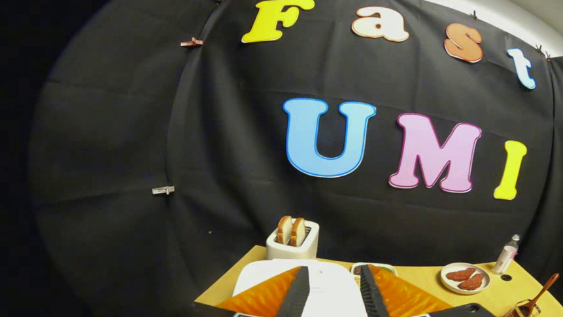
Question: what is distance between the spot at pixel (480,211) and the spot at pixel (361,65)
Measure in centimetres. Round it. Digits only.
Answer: 83

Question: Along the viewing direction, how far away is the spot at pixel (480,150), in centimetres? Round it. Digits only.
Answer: 52

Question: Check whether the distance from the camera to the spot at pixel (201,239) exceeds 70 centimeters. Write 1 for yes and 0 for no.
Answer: 1

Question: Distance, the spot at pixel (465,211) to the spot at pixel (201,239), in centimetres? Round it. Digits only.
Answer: 116

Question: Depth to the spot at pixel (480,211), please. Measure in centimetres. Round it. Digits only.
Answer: 52

